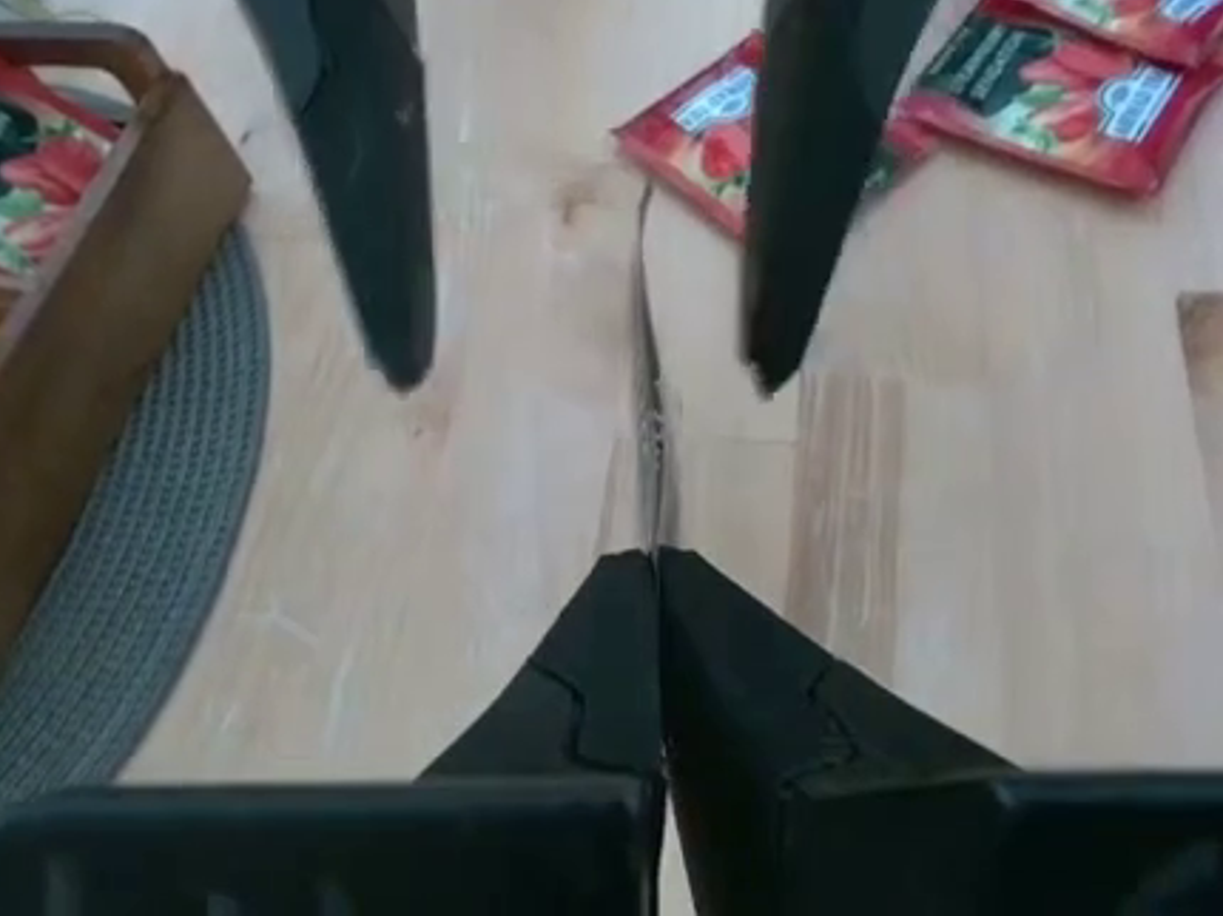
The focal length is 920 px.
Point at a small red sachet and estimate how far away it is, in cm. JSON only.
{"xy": [1031, 89], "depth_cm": 27.1}
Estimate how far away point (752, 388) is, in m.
0.246
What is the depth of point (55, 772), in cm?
22.8
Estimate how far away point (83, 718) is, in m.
0.234
